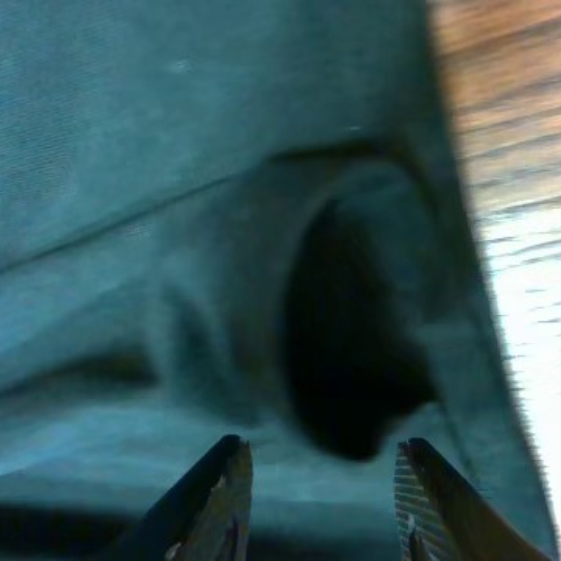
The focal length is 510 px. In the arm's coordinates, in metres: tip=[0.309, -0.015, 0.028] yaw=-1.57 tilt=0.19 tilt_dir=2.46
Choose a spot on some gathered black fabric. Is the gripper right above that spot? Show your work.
Gathered black fabric: pixel (155, 262)
Where the gripper would land: (339, 340)
Error right in the image ≈ -0.045 m
Error up in the image ≈ 0.018 m
Image right, in the arm's axes = (cos(yaw), sin(yaw)) = (cos(-1.57), sin(-1.57)) = (0.001, -1.000)
Image up, in the arm's axes = (-sin(yaw), cos(yaw)) = (1.000, 0.001)
Move = error right · image right + error up · image up = -0.045 · (0.001, -1.000) + 0.018 · (1.000, 0.001) = (0.018, 0.045) m
New position = tip + move = (0.309, -0.015) + (0.018, 0.045) = (0.327, 0.030) m
Length of the move = √(0.018² + 0.045²) = 0.048 m
Lined up (within 0.02 m)? 0.048 ≥ 0.02, so no
